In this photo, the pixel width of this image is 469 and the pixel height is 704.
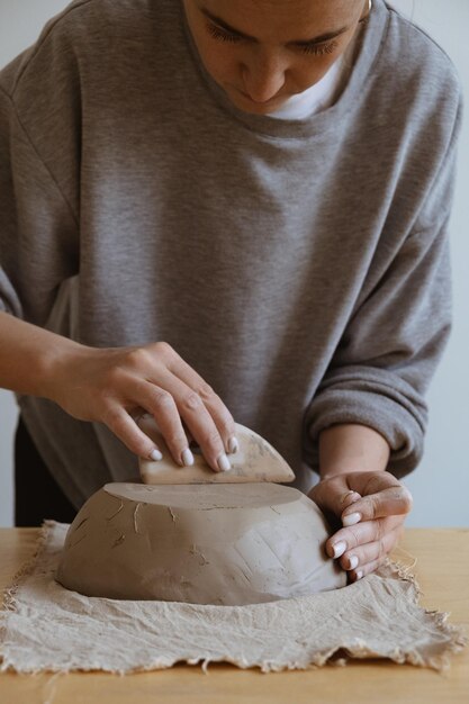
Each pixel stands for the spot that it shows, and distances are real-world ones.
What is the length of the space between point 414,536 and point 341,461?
15 cm

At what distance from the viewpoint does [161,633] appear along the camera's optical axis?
2.90 feet

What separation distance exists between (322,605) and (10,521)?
4.67ft

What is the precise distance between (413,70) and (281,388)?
49cm

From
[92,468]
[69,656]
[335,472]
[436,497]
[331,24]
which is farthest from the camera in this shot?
[436,497]

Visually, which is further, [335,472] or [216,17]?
[335,472]

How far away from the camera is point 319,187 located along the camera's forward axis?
1.34 metres

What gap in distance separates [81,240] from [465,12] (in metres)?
1.20

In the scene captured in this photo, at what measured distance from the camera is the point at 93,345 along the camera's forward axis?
53.9 inches

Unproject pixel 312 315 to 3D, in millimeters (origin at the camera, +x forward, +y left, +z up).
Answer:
(1377, -112, 53)

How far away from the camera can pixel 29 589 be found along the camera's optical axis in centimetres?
101

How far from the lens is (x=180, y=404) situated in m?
1.07

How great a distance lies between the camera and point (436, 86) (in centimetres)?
135

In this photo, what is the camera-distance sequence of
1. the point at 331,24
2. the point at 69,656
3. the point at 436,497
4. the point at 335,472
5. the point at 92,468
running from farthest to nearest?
the point at 436,497
the point at 92,468
the point at 335,472
the point at 331,24
the point at 69,656

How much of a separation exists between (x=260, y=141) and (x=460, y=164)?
974mm

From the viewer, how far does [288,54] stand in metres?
1.02

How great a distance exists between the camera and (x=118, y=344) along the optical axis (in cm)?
137

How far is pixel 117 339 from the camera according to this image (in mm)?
1367

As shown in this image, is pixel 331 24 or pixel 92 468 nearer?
pixel 331 24

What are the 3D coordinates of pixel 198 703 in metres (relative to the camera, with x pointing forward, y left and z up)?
(0.79, 0.03, -0.29)

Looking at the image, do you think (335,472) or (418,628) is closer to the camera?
(418,628)

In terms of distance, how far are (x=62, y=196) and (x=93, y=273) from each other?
114 millimetres

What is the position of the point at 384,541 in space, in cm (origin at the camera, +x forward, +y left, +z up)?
(110, -17, -22)
